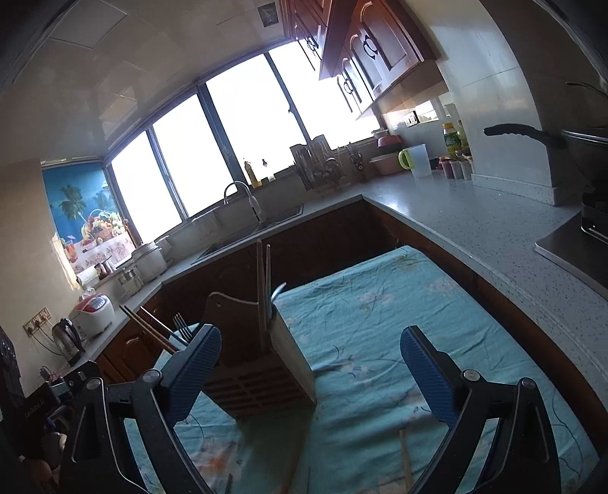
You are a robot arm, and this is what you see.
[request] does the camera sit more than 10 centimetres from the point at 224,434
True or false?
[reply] True.
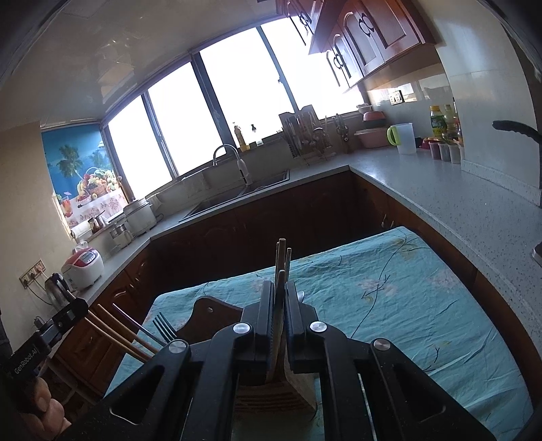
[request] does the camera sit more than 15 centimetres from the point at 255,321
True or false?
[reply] False.
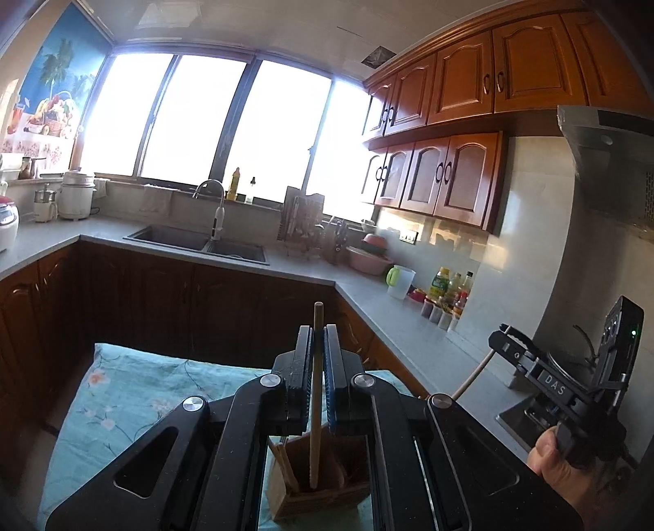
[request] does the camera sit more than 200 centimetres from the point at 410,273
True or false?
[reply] False.
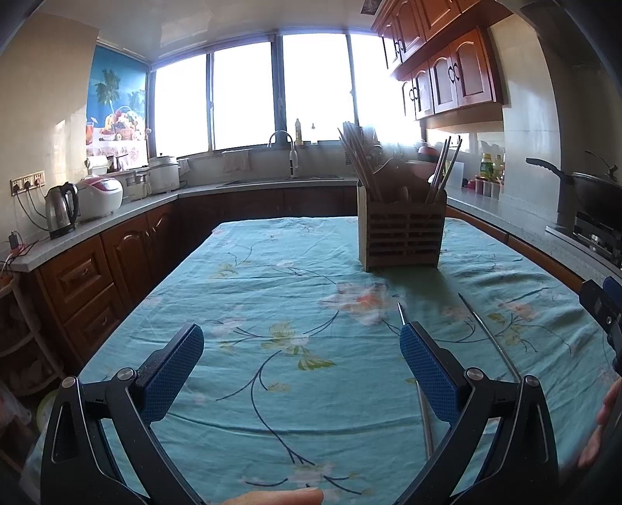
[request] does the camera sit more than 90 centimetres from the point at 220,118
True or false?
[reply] True.
